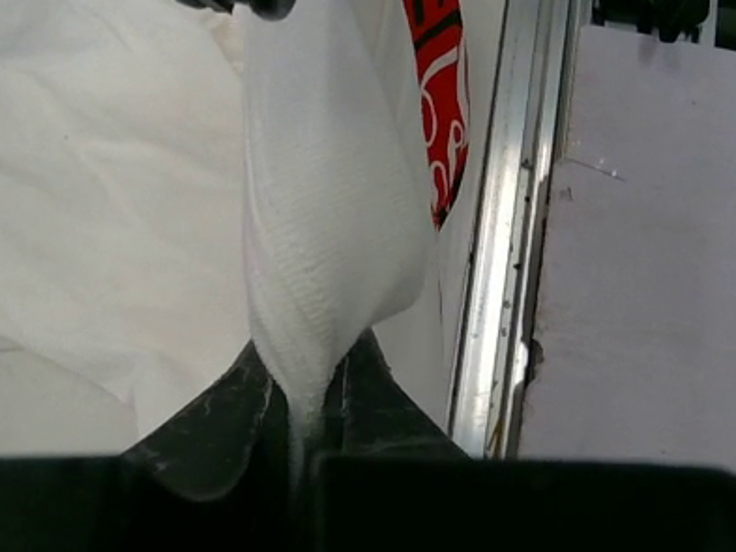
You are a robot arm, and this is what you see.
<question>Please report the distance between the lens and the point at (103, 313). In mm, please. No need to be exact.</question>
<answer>430 mm</answer>
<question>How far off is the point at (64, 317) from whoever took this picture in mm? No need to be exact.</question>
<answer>429 mm</answer>
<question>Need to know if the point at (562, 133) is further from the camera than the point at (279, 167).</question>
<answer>yes</answer>
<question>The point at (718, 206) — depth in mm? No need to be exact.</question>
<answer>449 mm</answer>
